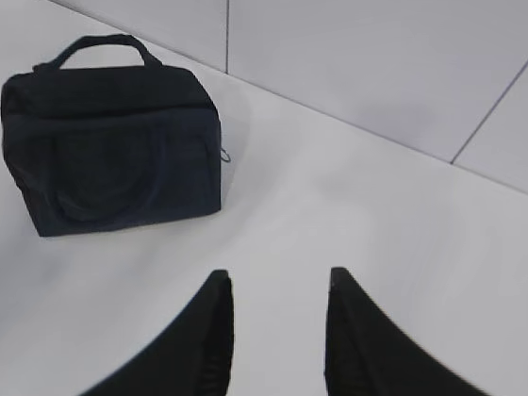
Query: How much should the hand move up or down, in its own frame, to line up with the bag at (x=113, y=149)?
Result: down 8.1 cm
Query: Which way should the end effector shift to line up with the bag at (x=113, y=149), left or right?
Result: left
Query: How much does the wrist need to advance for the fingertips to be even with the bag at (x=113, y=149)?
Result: ~38.7 cm
